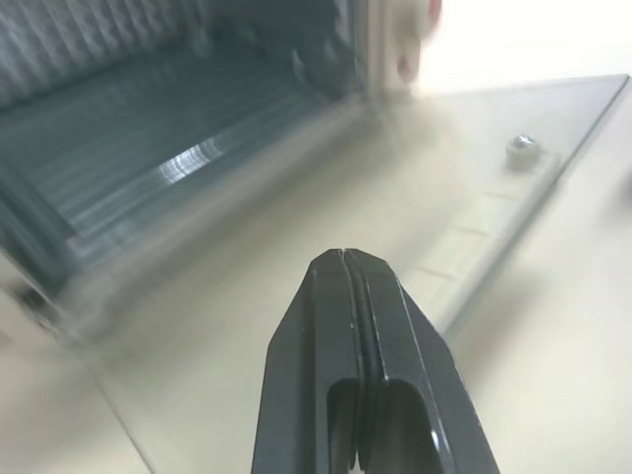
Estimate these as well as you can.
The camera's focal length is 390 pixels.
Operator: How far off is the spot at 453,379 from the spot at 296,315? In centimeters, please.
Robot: around 2.8 cm
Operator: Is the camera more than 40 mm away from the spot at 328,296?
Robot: yes
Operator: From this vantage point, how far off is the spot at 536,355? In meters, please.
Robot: around 0.164 m
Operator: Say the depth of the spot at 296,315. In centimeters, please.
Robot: around 7.1 cm
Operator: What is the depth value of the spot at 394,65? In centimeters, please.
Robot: around 29.3 cm
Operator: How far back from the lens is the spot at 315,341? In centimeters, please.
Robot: around 6.3 cm
